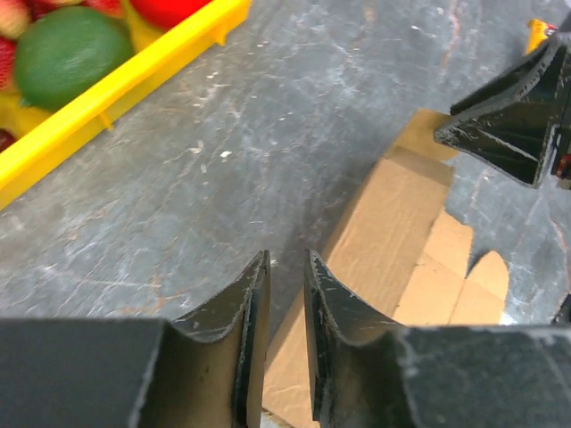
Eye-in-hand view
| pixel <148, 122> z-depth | 29.4 cm |
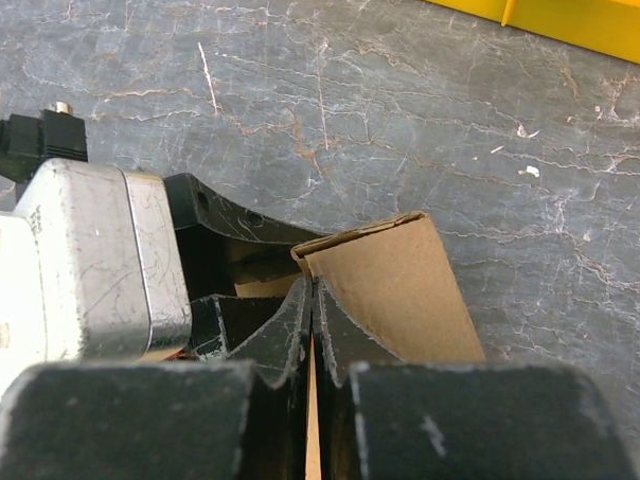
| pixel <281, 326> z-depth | 10.0 cm |
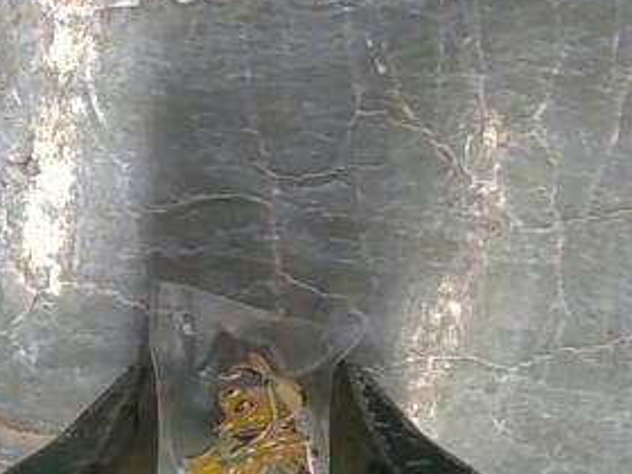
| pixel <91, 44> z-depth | 13.3 cm |
